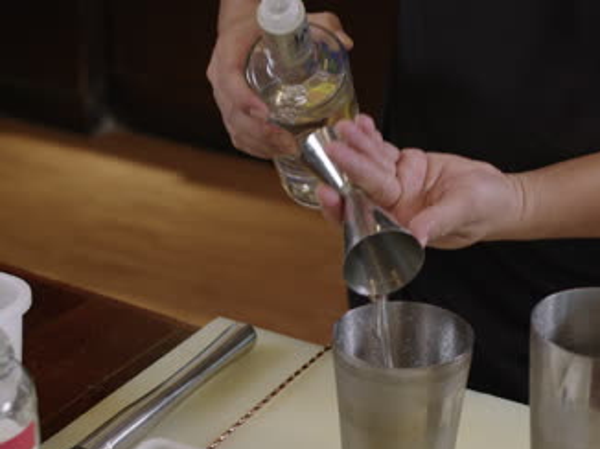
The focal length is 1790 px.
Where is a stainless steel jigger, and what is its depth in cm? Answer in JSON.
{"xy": [365, 229], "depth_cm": 103.1}
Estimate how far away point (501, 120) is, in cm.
134.0
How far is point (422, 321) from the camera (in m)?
1.090
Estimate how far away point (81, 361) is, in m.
1.246
